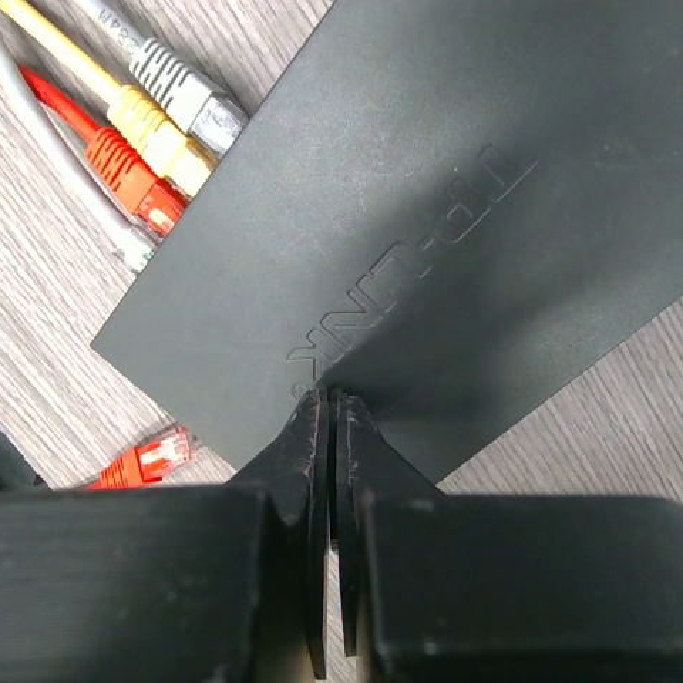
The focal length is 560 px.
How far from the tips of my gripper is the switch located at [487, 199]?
My estimate: 6.5 cm.
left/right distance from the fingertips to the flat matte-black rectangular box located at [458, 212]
My estimate is 2.9 cm right.
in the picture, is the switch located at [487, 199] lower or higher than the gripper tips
The switch located at [487, 199] is higher in the picture.
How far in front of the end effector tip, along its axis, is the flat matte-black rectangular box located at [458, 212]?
2.5 cm or so.
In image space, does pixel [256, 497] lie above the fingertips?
No.
